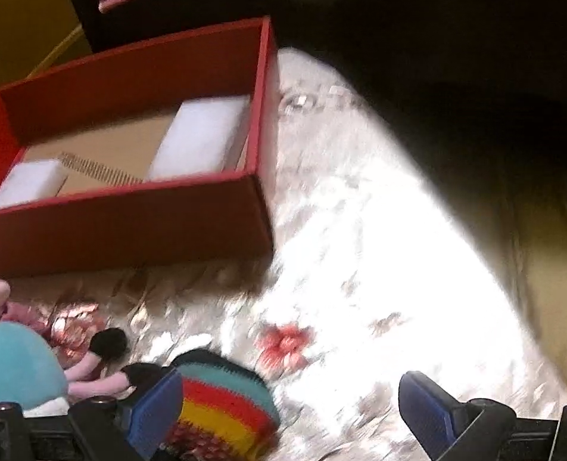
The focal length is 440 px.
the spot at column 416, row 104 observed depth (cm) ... 61.9
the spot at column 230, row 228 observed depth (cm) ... 25.3
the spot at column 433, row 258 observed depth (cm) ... 25.5
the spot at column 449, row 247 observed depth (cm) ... 25.7
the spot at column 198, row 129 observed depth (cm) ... 32.7
